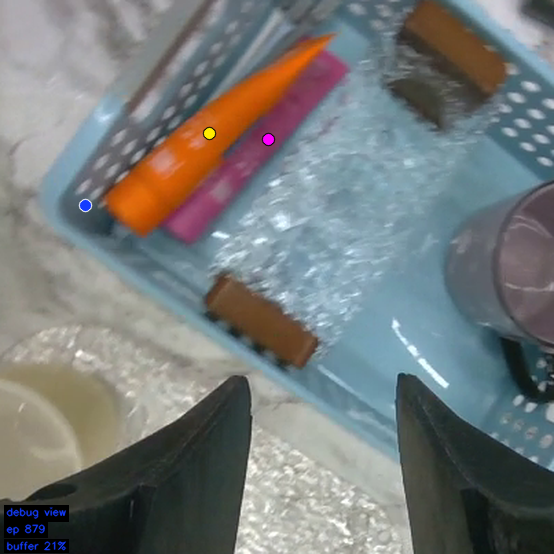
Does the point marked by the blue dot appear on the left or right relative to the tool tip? left
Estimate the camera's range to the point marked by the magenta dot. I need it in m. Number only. 0.317
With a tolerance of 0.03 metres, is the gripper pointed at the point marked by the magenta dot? nope
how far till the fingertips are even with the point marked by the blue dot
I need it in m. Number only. 0.138
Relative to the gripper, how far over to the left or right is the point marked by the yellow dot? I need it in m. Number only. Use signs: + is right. -0.063
